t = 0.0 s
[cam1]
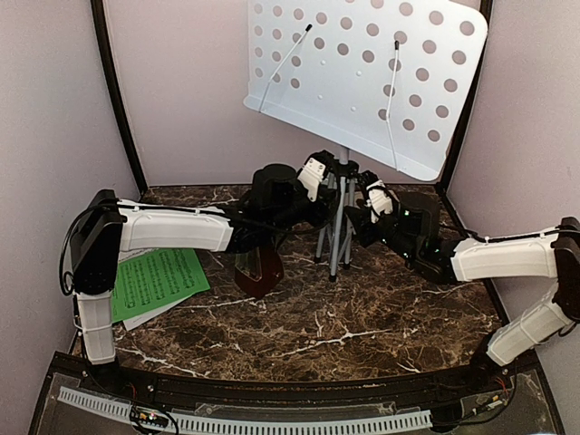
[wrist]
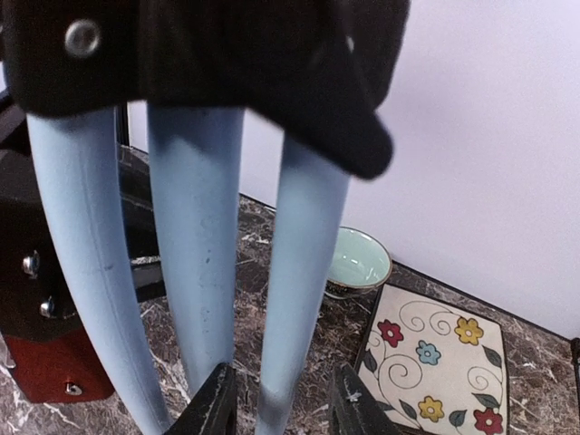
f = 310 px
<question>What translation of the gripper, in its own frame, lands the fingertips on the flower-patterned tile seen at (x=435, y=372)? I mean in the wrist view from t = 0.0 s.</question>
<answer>Right: 0.186 m, down: 0.216 m and forward: 0.142 m.</answer>
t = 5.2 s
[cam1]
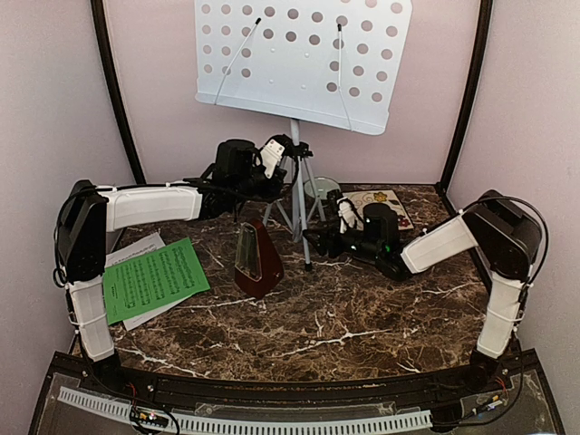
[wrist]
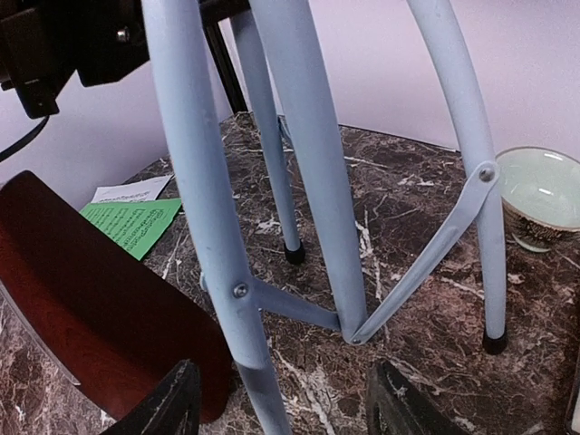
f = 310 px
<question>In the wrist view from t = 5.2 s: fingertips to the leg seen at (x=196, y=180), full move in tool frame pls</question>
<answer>Left: 0.021 m, up: 0.064 m and forward: 0.007 m.</answer>
